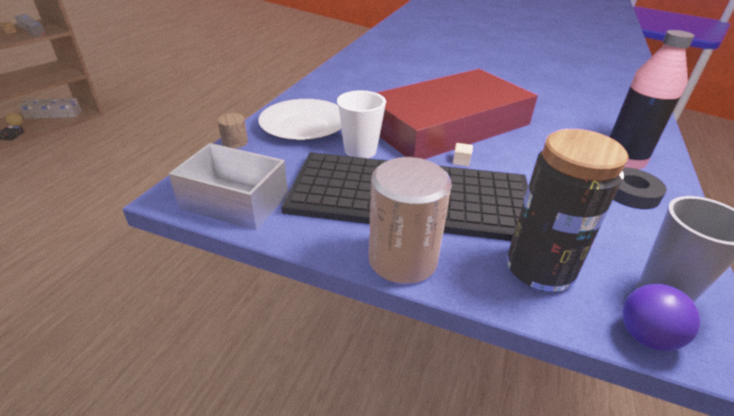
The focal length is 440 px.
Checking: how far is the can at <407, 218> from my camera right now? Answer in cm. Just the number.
39.0
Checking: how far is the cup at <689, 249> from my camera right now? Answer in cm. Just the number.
37.5
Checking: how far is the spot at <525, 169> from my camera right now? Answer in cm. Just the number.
62.6
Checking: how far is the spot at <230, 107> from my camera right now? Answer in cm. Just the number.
216.7
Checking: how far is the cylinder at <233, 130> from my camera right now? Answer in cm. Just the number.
63.2
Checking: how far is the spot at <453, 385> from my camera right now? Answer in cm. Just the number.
102.8
